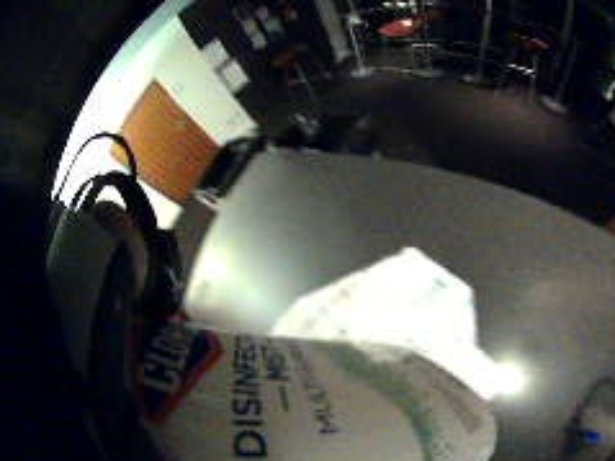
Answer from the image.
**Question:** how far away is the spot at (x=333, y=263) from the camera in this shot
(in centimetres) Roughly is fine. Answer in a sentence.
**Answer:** The spot at (x=333, y=263) sits 41 centimetres from the camera.

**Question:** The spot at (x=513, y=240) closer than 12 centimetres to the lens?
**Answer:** no

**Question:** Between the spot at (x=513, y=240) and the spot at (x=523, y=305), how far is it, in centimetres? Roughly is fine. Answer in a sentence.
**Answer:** As the crow flies, the spot at (x=523, y=305) to the spot at (x=513, y=240) is 12 centimetres.

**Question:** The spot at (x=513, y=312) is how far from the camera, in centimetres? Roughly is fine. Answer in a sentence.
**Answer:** The estimated depth of the spot at (x=513, y=312) from the camera is 18 centimetres.

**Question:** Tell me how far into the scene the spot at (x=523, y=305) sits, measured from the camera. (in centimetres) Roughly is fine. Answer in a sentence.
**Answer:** In this image, the depth of the spot at (x=523, y=305) is roughly 17 centimetres.

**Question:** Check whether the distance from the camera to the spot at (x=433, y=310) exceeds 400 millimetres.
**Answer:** no

